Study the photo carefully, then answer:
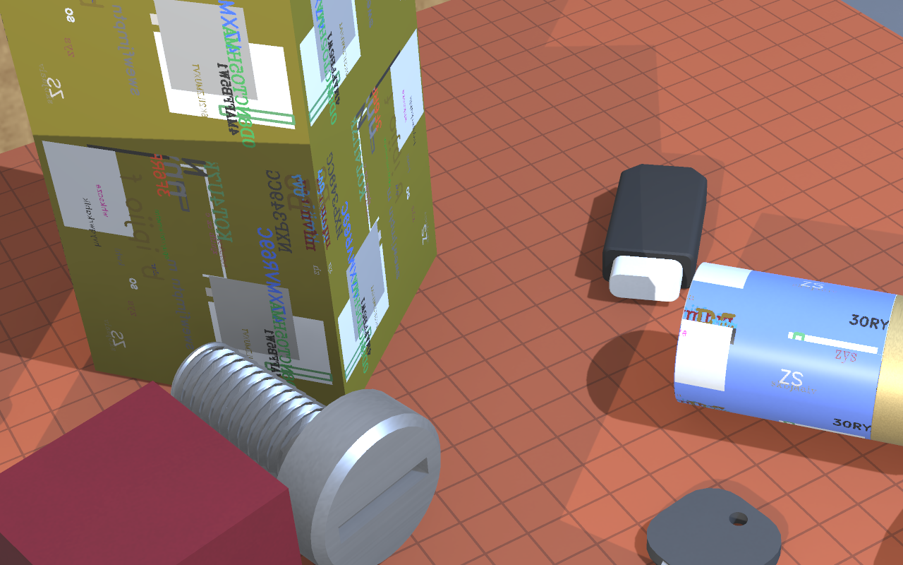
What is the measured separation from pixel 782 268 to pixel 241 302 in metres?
0.142

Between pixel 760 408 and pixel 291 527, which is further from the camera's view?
pixel 760 408

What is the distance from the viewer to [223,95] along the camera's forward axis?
0.338 metres

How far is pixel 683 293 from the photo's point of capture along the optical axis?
0.416 m

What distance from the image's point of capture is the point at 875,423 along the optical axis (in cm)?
35.5

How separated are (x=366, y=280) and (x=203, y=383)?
0.155 ft

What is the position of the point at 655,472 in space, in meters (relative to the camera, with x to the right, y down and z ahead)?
(0.046, 0.043, 0.368)

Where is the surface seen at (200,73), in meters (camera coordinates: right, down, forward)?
(-0.052, -0.043, 0.336)

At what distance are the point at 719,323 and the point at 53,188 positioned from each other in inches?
6.02

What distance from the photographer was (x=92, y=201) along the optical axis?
369 millimetres

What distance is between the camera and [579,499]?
14.29 inches

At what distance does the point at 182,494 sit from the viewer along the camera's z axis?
310 mm

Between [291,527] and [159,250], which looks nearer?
[291,527]

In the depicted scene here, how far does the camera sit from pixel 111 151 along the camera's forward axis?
14.08 inches

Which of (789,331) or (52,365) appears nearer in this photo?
(789,331)

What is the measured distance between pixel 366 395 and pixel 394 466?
0.016m

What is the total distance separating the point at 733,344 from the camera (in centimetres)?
36.0
